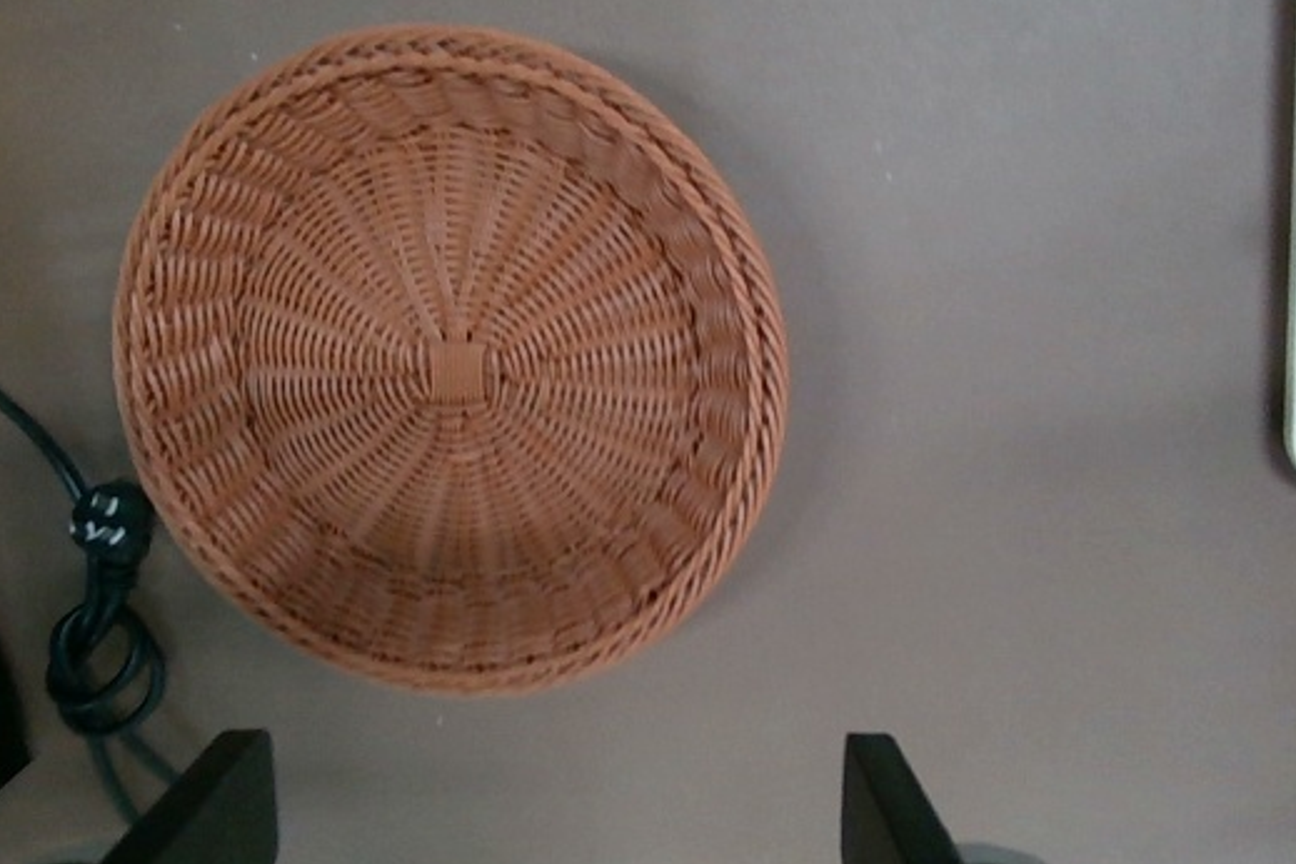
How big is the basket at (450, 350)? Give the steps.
Real size ≈ 28.9 cm
Edge pixels: (116, 360), (785, 360)
Apparent size = 785 − 116 = 669 px
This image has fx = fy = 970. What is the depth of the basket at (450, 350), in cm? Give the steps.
Distance = focal length × real size ÷ apparent size = 970 × 28.9 ÷ 669 = 41.9 cm
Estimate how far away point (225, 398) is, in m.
0.46
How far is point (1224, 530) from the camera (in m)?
0.47
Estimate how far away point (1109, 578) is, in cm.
48.2
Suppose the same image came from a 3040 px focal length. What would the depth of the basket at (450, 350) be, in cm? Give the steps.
Distance = focal length × real size ÷ apparent size = 3040 × 28.9 ÷ 669 = 131.3 cm
